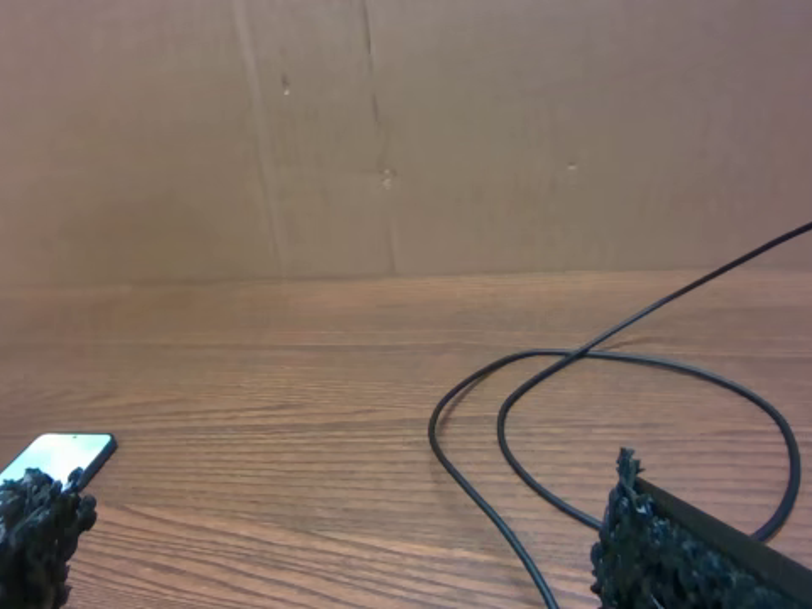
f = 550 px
Operator: Is the fingertip distance to the phone at 56,454 shorter than 19 cm? Write 1 for yes and 0 for no.
Robot: 0
